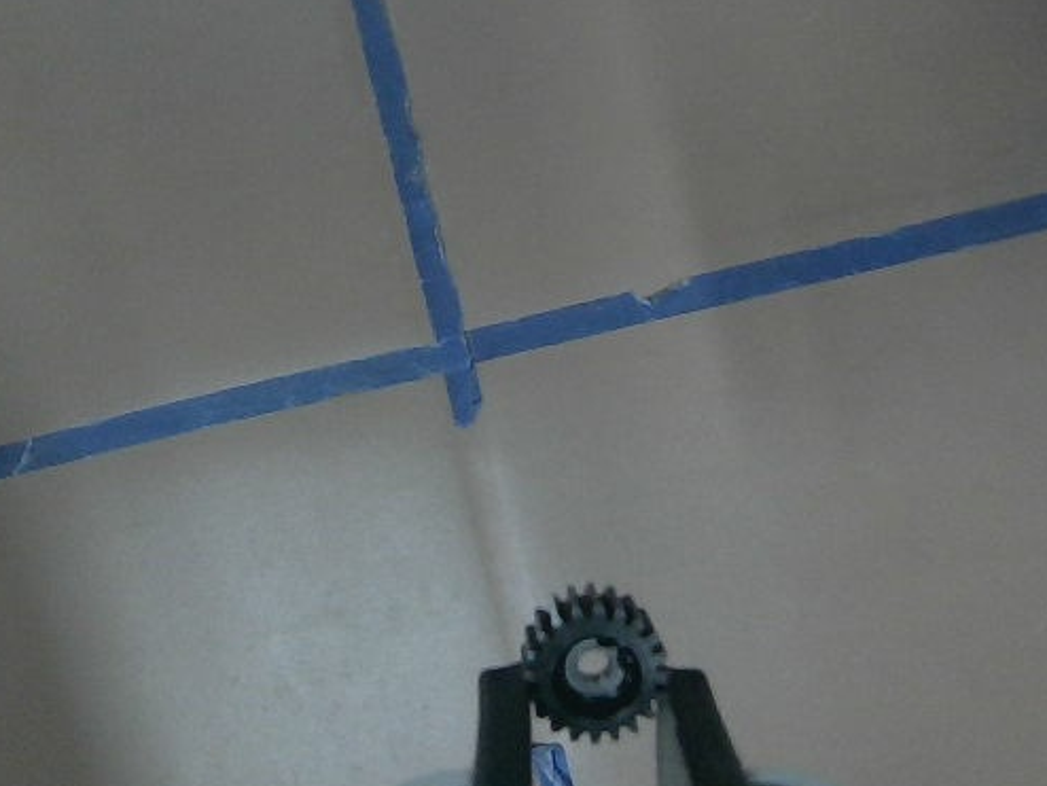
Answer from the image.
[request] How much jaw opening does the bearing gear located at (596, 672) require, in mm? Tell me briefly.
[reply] Around 22 mm, I'd say.
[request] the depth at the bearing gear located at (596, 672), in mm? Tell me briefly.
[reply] Approximately 156 mm.
